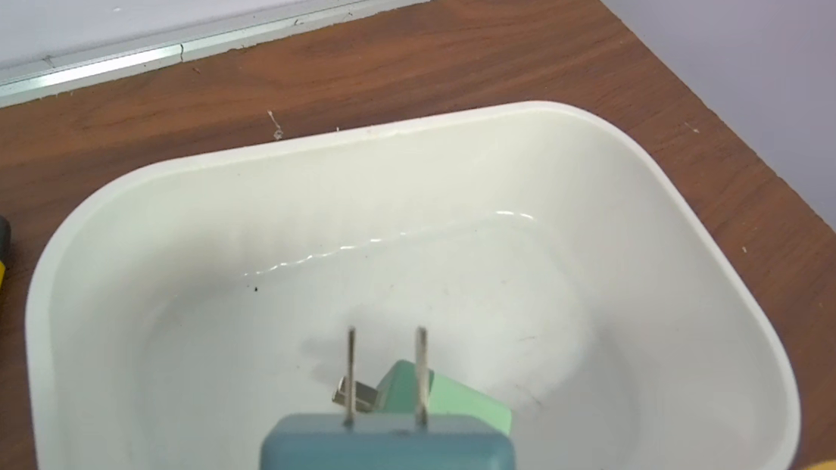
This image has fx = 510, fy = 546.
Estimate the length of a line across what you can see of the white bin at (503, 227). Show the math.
Physical size ≈ 24.4 cm
Opposite edges: (34, 429), (768, 324)
Size in the image = √((768 - 34)² + (429 - 324)²) = 741 px
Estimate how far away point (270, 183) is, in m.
0.192
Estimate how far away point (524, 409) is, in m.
0.224
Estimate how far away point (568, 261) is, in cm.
26.0
